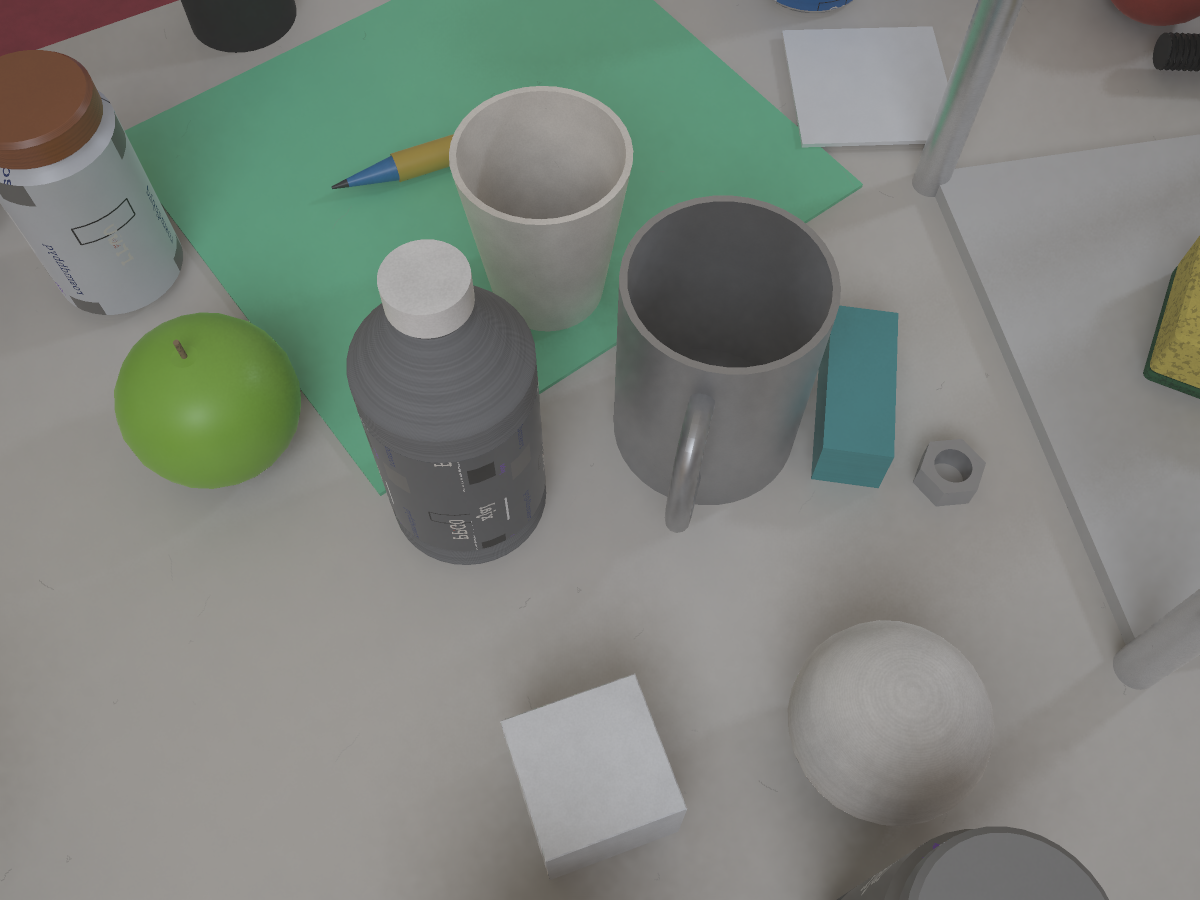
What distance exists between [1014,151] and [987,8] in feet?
0.43

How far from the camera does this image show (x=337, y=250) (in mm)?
560

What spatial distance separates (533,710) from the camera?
407 mm

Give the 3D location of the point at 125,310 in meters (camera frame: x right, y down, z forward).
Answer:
(-0.226, -0.066, 0.535)

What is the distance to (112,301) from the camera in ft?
1.73

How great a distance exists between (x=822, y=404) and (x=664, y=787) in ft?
0.62

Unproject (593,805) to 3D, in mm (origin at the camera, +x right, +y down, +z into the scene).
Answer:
(-2, 124, 392)

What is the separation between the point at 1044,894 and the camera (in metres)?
0.29

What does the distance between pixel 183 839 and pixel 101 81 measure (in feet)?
1.36

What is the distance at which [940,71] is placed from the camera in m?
0.62

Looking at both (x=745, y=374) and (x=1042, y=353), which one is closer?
(x=745, y=374)

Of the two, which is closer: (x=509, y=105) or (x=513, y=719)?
(x=513, y=719)

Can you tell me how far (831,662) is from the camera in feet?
1.32

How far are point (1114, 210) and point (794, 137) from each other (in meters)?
0.17

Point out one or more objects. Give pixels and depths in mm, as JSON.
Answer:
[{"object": "block", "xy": [593, 775], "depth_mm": 396}, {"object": "jar", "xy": [80, 187], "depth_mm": 467}]

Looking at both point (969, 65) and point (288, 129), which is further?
point (288, 129)

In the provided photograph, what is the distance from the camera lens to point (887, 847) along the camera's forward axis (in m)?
0.43

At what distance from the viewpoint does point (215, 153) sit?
23.22 inches
